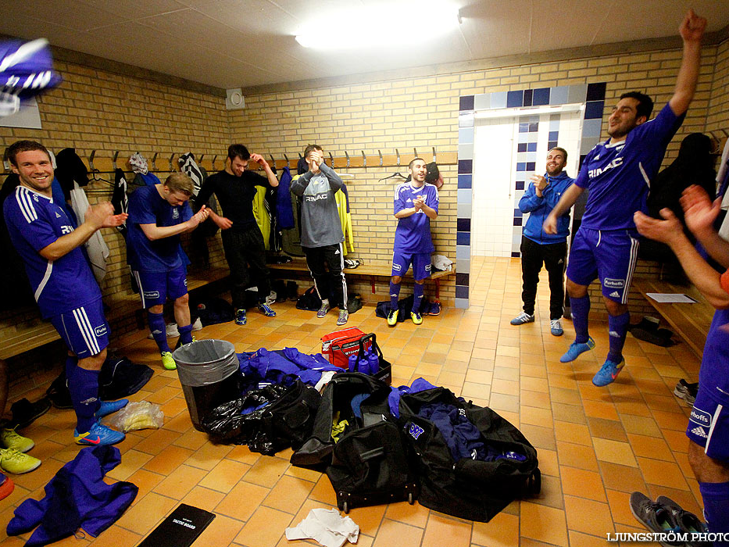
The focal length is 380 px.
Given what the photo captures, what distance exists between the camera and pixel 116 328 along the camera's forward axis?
13.4 feet

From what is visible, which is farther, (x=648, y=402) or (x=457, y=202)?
(x=457, y=202)

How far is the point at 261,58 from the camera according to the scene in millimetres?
3944

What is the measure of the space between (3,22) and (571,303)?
4.72 metres

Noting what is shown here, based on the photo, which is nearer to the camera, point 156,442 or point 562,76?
point 156,442

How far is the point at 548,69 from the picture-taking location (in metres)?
3.76

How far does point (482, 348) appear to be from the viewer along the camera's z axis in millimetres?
3556

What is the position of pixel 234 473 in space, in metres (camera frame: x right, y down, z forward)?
(-0.75, 1.15, 2.21)

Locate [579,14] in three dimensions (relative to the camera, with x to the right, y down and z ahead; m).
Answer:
(1.69, -2.03, 2.87)

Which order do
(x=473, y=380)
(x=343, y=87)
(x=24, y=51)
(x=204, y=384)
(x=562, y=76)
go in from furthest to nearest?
(x=343, y=87), (x=562, y=76), (x=473, y=380), (x=204, y=384), (x=24, y=51)

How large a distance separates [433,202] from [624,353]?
2.31m

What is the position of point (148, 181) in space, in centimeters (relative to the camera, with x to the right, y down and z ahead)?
(-228, -98, 412)

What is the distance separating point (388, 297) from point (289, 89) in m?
2.98

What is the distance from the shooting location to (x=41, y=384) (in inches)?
131

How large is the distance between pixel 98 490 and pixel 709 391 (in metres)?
2.78

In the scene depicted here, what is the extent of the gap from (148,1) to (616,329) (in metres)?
3.95

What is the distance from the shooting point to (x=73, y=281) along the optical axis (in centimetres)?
238

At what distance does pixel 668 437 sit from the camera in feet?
7.41

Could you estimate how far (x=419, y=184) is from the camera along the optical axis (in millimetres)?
4031

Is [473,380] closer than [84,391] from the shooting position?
No

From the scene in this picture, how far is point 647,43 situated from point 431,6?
225 centimetres

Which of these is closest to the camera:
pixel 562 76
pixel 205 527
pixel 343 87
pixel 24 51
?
pixel 24 51

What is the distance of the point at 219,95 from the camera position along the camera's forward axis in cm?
525
